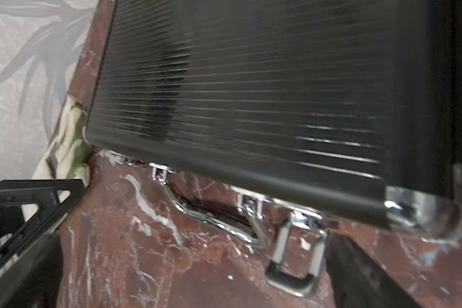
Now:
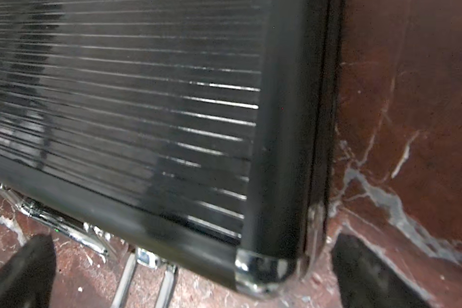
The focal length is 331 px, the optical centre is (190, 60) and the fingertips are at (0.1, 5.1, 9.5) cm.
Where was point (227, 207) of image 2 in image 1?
[372, 157]
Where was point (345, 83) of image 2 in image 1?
out of view
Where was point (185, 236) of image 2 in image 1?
[335, 187]
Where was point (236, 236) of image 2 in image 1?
[383, 180]
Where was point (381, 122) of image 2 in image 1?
out of view
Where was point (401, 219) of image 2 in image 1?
out of view
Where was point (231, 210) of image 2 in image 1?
[377, 159]
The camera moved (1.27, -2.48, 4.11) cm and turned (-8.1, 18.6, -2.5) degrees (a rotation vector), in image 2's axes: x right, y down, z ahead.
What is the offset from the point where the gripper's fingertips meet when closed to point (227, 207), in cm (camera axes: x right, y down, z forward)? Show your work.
In image 1: (372, 157)
Lens distortion: small
Corrected for the turn = (372, 157) rotated by (8.1, -18.6, 2.5) degrees = (244, 105)
Parallax in y = 105 - 207 = -102 px
Pixels from centre = 105 - 60 = 45 px
Depth = (focal length * move down - pixels from centre * move ahead) / parallax = (331 * (-2.48) - 45 * 4.11) / (-102) = (-820.88 - 184.95) / (-102) = -1005.83 / (-102) = 9.9 cm
Right of the camera ~ 1.1 cm
Down from the camera ~ 4.1 cm
Offset = (right, down, depth) - fingertips = (1.1, 4.1, 9.9) - (0.1, 5.1, 9.5) = (1.0, -1.0, 0.4) cm
Would closing now pinch that exact spot? maybe
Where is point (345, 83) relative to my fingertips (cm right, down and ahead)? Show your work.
In image 1: out of view, so can't triangulate
Estimated depth ~ 15.2 cm
Right of the camera = (x - centre x) * depth / focal length = (345 - 190) * 15.2 / 331 = 7.1 cm
Down from the camera = (y - centre y) * depth / focal length = (83 - 60) * 15.2 / 331 = 1.1 cm
Offset = (right, down, depth) - fingertips = (7.1, 1.1, 15.2) - (0.1, 5.1, 9.5) = (7.0, -4.0, 5.7) cm
Would closing now pinch that exact spot? no
